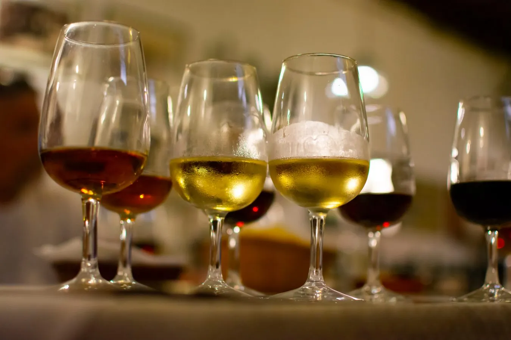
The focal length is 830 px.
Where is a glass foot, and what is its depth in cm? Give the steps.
Location: (314, 294)
Endpoints: (270, 296), (361, 300)
Size in the image = √((361 − 270)² + (300 − 296)²) = 91 px
Physical size ≈ 5.6 cm
Depth = focal length × physical size ÷ size in the image = 830 × 5.6 ÷ 91 = 51.1 cm
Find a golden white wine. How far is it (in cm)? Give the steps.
Location: (319, 180)
Endpoints: (271, 178), (365, 180)
Size in the image = √((365 − 271)² + (180 − 178)²) = 94 px
Physical size ≈ 6.4 cm
Depth = focal length × physical size ÷ size in the image = 830 × 6.4 ÷ 94 = 56.5 cm
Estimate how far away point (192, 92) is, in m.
0.607
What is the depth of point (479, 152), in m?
0.667
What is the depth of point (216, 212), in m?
0.600
